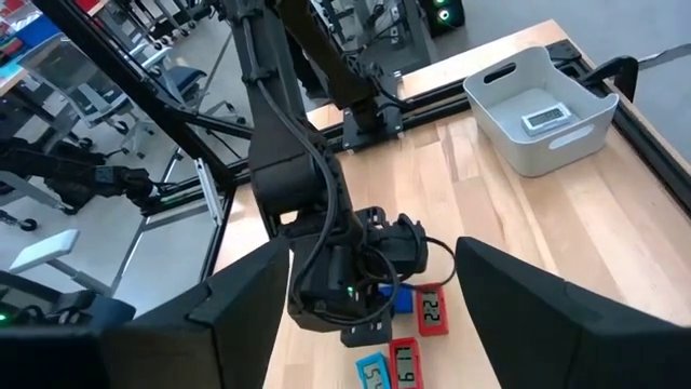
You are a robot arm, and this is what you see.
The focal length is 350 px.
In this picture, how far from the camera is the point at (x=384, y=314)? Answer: 36.0 cm
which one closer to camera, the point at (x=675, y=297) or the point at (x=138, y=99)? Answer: the point at (x=675, y=297)
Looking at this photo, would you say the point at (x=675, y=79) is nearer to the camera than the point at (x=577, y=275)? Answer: nope
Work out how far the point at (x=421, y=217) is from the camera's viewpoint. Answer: 54.7 cm
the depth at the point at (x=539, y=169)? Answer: 49.5 cm
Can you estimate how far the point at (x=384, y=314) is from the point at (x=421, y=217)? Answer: 22.1 cm
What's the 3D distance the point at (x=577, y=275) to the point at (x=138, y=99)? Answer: 74.0 cm
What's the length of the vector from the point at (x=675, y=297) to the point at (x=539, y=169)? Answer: 20.7 cm
